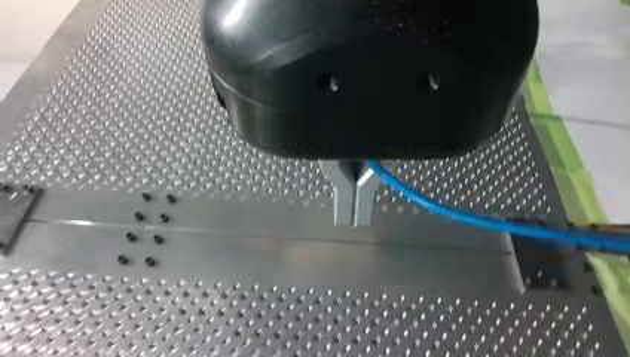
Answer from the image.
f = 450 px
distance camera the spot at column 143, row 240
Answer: 520 millimetres.
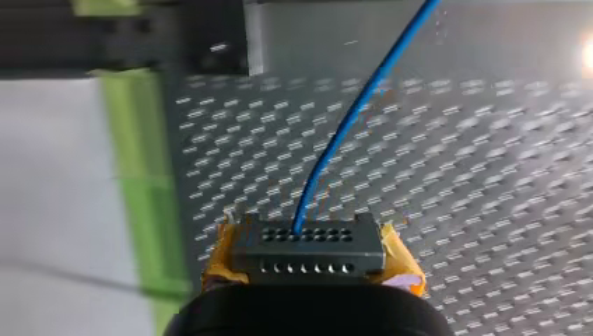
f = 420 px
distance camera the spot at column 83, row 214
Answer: 395 millimetres.
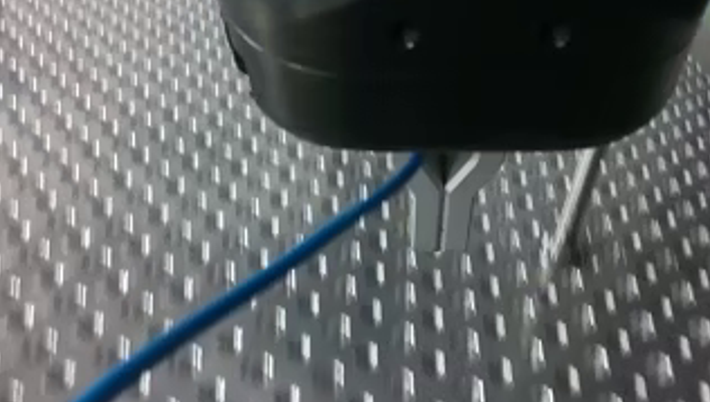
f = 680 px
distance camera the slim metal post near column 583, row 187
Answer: 238 millimetres.
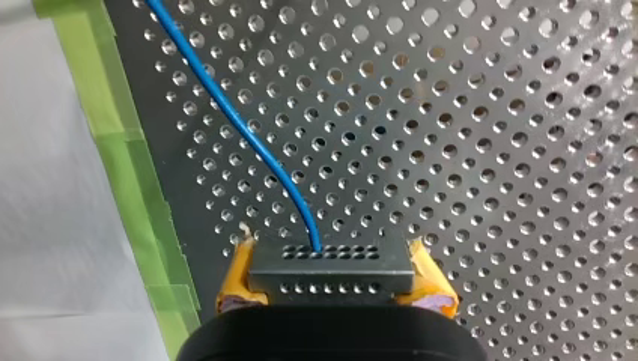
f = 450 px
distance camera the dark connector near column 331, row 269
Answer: 113 millimetres.
